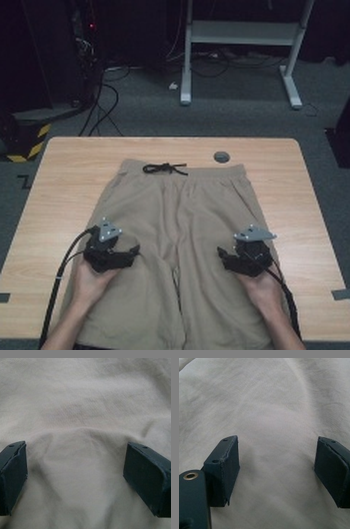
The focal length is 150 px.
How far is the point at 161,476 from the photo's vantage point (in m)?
0.076

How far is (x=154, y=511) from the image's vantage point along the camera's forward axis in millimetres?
80

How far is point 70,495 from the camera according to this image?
95 millimetres

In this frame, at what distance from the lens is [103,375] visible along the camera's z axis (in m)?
0.172

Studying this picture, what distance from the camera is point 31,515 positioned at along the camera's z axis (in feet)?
0.294

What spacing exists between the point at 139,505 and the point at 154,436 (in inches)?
2.21

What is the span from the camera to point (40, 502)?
0.306 feet

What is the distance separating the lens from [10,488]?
7.0 centimetres

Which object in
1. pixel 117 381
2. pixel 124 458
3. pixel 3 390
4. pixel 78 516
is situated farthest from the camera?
pixel 117 381

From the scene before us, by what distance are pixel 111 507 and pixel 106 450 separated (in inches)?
1.66

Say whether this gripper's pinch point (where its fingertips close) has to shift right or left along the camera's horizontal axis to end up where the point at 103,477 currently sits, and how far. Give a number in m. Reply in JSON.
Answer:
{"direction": "right", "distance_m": 0.020}

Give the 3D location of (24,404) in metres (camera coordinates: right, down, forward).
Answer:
(-0.060, -0.039, 0.146)

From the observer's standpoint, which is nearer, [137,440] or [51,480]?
[51,480]

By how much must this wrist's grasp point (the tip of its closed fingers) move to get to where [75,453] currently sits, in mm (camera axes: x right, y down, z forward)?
(1, 1, 6)

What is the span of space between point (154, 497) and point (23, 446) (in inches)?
2.92

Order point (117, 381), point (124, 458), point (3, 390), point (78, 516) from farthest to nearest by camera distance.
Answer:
point (117, 381), point (3, 390), point (124, 458), point (78, 516)

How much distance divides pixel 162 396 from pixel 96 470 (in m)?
0.110

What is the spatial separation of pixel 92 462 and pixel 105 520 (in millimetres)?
40

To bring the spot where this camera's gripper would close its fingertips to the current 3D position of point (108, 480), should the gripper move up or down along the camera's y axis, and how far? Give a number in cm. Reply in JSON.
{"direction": "down", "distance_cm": 1.8}

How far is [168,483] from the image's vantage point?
0.074 meters

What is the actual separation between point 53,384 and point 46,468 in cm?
9.8

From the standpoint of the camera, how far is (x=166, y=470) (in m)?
0.075

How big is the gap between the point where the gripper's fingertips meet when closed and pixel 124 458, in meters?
0.037

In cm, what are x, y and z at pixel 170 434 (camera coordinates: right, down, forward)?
(6.6, -0.7, 13.4)

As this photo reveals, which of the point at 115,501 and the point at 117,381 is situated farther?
the point at 117,381

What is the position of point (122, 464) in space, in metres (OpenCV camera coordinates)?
(0.026, 0.015, 0.118)
